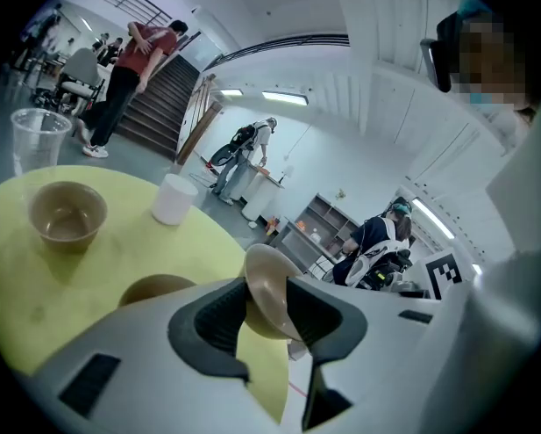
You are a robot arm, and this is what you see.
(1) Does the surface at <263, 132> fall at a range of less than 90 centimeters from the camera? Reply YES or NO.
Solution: NO
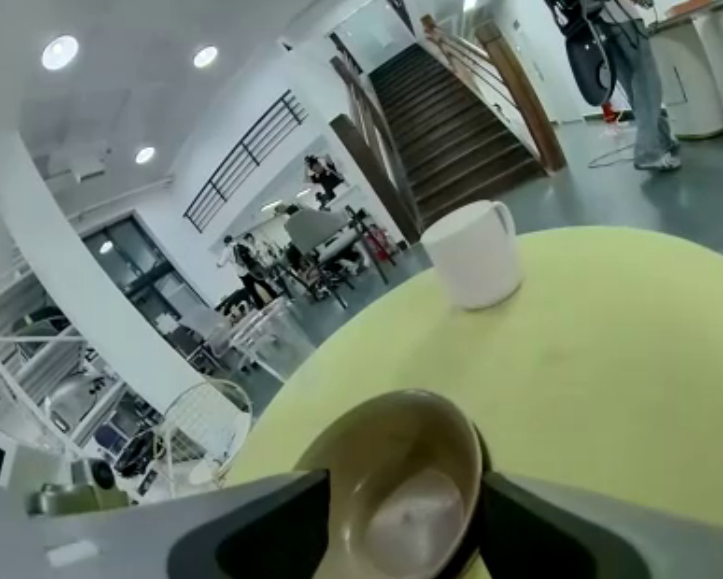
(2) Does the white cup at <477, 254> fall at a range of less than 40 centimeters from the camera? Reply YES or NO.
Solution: YES
